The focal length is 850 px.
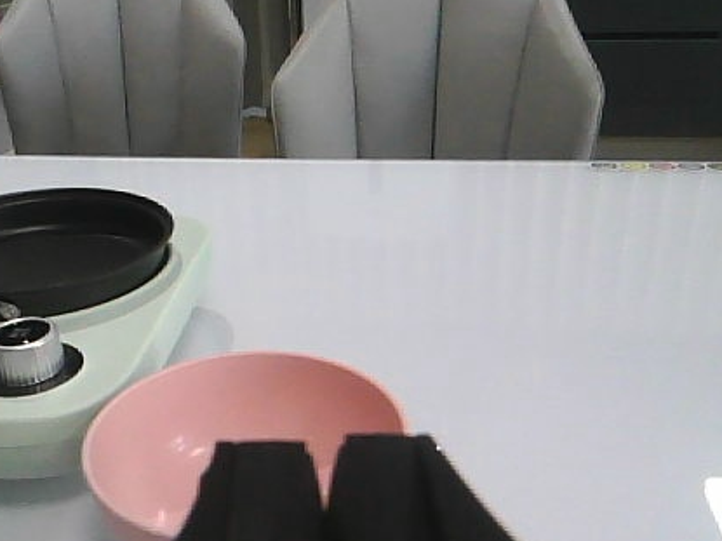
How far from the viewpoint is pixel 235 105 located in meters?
1.70

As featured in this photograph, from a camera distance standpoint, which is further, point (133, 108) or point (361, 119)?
point (133, 108)

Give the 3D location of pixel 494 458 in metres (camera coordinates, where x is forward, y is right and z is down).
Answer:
(0.432, 0.066, 0.093)

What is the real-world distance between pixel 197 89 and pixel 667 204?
1.16 meters

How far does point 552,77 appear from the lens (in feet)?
4.04

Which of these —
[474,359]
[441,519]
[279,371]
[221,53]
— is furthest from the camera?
[221,53]

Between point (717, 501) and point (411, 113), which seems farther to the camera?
point (411, 113)

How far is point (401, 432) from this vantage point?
0.35 m

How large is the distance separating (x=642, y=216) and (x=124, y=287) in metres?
0.47

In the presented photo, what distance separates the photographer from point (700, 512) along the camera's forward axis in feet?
1.31

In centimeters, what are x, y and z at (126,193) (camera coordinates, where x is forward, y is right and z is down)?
(56.7, -15.8, -5.1)

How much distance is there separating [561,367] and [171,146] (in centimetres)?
141.4

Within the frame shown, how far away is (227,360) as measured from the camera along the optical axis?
1.318ft

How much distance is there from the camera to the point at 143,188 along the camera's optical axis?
0.82 meters

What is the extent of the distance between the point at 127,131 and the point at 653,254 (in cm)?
135.2

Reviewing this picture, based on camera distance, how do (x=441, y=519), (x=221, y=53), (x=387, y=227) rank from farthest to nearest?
(x=221, y=53) → (x=387, y=227) → (x=441, y=519)

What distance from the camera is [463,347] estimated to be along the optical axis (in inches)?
21.14

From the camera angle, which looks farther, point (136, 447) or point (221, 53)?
point (221, 53)

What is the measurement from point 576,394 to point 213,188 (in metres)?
0.45

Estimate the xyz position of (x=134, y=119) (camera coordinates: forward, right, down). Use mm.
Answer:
(1778, -476, -319)

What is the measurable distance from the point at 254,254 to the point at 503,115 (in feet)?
2.38

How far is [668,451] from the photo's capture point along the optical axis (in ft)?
1.45

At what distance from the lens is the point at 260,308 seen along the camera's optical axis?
1.913ft
